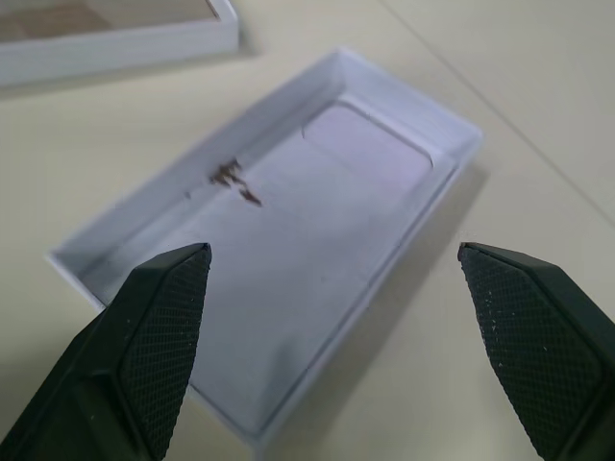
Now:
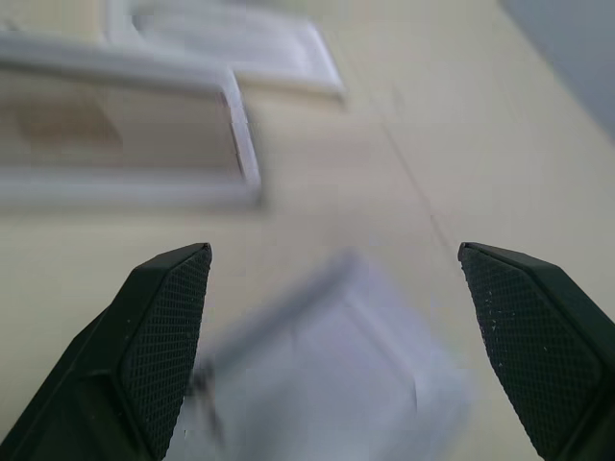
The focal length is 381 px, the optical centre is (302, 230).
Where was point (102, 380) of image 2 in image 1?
on the gripper
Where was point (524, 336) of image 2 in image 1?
on the gripper
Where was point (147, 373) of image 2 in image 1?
on the gripper
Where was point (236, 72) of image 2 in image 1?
out of view
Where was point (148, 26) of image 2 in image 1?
out of view
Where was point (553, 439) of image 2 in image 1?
on the gripper
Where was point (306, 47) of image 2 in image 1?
out of view
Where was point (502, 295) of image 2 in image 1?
on the gripper
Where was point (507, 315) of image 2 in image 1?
on the gripper
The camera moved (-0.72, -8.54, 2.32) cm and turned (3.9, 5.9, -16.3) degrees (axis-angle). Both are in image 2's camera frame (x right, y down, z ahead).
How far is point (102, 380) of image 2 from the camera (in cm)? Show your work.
Same point in image 1: it moves with the camera, so can't triangulate
Depth by eye ≈ 5.5 cm
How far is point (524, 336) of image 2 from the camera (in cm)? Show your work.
Same point in image 1: it moves with the camera, so can't triangulate
Depth by eye ≈ 7.3 cm
